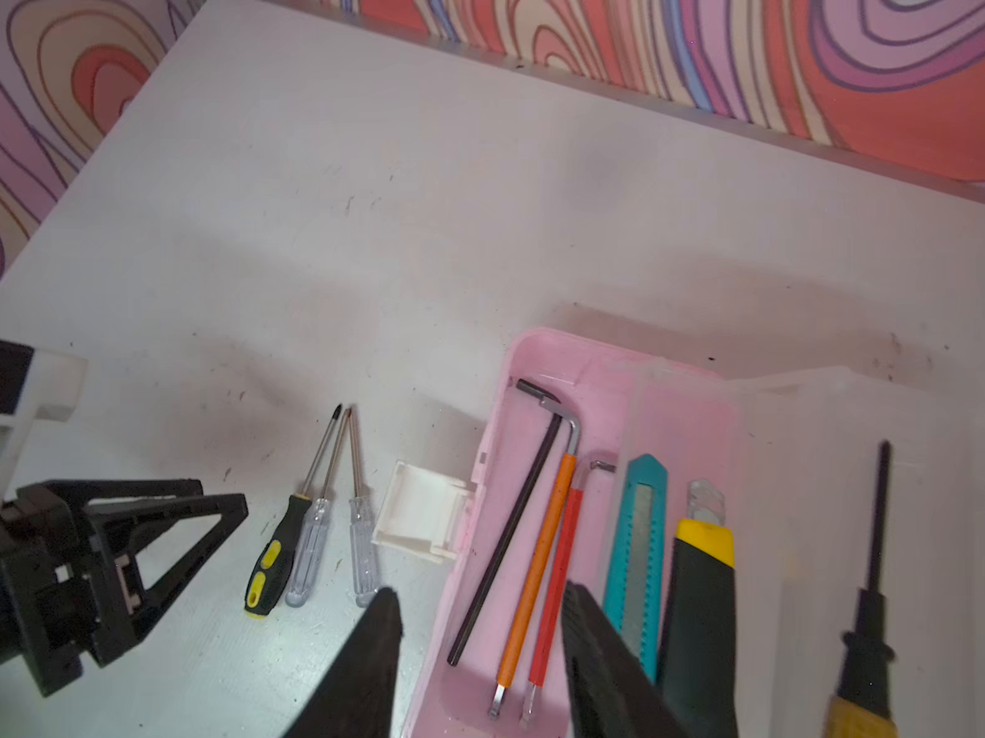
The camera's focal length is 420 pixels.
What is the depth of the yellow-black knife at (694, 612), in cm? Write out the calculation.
True span ≈ 3.4 cm
Opposite edges: (665, 613), (735, 612)
Span in the image = √((735 − 665)² + (613 − 612)²) = 70 px
Distance = focal length × true span / span in the image = 420 × 3.4 / 70 = 20.4 cm
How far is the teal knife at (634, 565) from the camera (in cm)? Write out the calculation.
True span ≈ 2.8 cm
Opposite edges: (609, 564), (663, 568)
Span in the image = √((663 − 609)² + (568 − 564)²) = 54 px
Distance = focal length × true span / span in the image = 420 × 2.8 / 54 = 21.8 cm
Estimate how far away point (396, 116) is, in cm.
45.1
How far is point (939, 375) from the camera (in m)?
0.334
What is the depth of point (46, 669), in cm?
17.7
